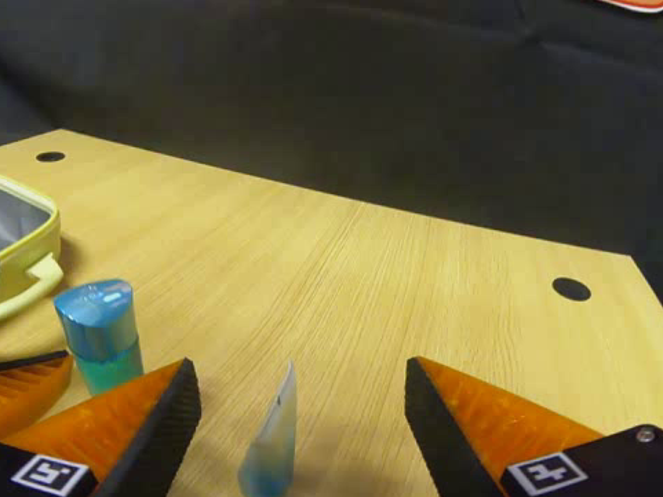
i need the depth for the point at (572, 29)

about 402 mm

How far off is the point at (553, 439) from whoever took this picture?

about 97 mm

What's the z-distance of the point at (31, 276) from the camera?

about 344 mm

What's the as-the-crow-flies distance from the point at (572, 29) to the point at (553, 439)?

about 510 mm

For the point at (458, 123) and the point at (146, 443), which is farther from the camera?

the point at (458, 123)

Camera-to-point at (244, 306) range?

about 428 mm

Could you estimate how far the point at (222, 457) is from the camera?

about 276 mm

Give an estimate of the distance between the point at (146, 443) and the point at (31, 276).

about 334 mm

